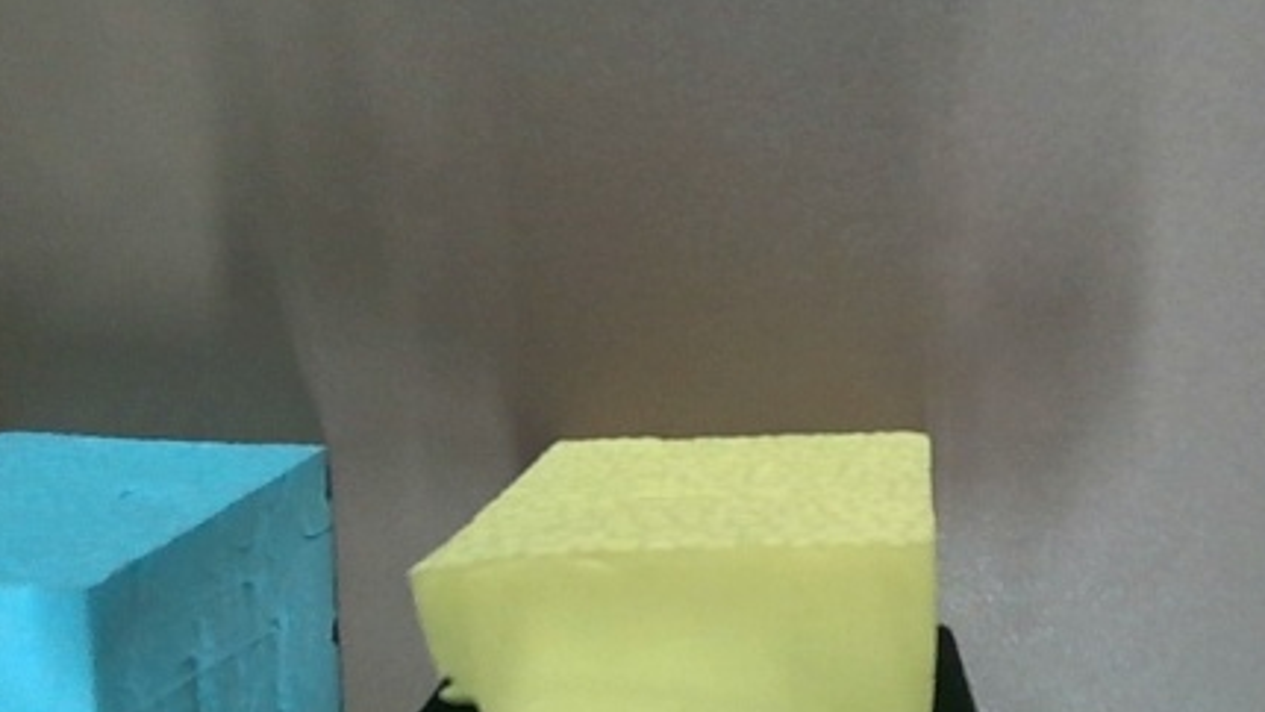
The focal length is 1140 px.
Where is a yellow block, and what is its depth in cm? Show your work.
Pixel: (683, 628)
Edges: (480, 707), (928, 707)
Size in the image = 928 - 480 = 448 px
Physical size: about 4.9 cm
Distance from the camera = focal length * physical size / size in the image = 1140 * 4.9 / 448 = 12.5 cm
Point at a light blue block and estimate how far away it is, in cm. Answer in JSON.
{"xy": [69, 607], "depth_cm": 13.2}
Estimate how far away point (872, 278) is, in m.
0.177
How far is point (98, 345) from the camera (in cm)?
18.9
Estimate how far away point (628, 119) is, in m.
0.177
